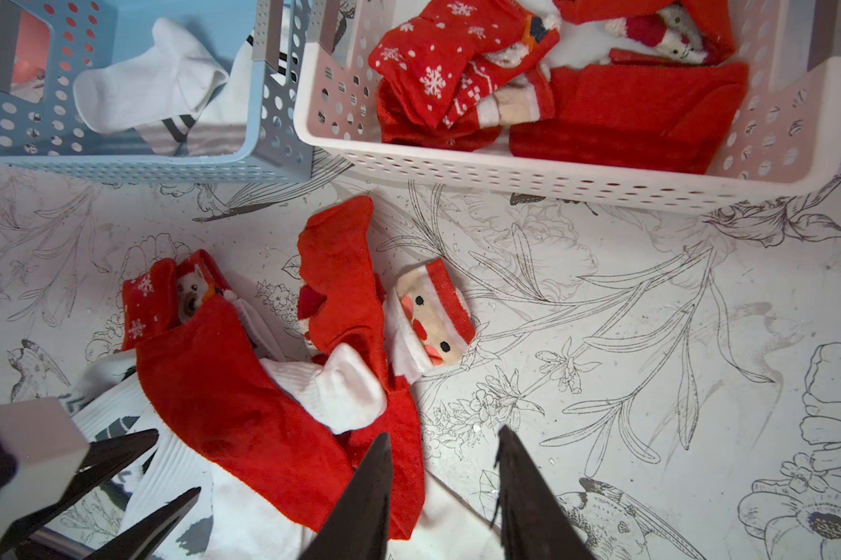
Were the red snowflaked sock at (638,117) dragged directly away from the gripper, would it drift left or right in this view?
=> right
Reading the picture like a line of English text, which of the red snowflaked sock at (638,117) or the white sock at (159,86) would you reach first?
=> the white sock
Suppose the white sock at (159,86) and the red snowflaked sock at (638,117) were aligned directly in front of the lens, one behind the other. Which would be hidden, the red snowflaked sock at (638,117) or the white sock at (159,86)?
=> the white sock
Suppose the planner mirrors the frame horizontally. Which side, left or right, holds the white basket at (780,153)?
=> left
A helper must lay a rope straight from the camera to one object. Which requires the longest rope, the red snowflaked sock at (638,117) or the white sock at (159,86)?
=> the white sock
